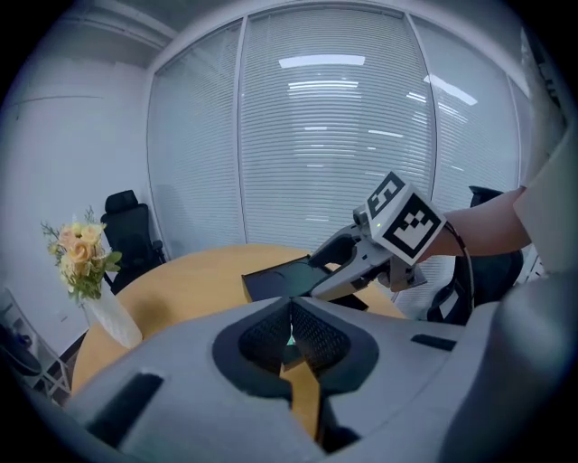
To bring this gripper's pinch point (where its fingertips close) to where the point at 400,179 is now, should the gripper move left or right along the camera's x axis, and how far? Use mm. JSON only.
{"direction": "right", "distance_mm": 106}

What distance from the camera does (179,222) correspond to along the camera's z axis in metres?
1.024

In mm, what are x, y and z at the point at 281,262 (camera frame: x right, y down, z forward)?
(-34, 140, 575)

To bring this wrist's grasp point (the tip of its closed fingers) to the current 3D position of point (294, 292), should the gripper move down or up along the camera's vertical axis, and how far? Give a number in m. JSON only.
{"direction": "down", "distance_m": 0.103}

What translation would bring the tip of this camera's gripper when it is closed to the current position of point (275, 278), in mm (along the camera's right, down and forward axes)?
(-48, 82, 262)

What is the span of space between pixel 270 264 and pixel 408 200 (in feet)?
1.740

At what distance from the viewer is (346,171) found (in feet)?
2.046

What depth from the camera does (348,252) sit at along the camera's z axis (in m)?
0.233

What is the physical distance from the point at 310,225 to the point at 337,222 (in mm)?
153

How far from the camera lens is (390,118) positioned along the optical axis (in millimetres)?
466

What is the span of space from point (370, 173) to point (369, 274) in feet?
2.118

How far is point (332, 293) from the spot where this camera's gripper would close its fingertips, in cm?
7.6

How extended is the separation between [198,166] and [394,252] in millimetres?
1108

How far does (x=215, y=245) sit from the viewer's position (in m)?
1.008

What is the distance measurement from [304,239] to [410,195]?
28.25 inches

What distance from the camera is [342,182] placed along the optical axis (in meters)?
0.646

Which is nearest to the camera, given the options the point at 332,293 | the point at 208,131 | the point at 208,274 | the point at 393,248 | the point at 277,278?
the point at 393,248

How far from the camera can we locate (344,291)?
15.7cm

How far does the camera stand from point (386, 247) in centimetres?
11.3

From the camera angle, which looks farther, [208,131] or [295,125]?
[208,131]

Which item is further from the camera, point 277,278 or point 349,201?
point 349,201

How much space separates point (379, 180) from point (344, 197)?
204 millimetres

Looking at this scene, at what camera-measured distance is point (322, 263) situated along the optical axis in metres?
0.252

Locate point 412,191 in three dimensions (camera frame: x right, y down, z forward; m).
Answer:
(0.107, -0.034, 0.092)

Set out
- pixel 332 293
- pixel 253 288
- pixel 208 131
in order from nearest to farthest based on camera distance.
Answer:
1. pixel 332 293
2. pixel 253 288
3. pixel 208 131

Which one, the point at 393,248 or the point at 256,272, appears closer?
the point at 393,248

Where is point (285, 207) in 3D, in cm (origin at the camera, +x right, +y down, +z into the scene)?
(-2.0, -13.0, 76.7)
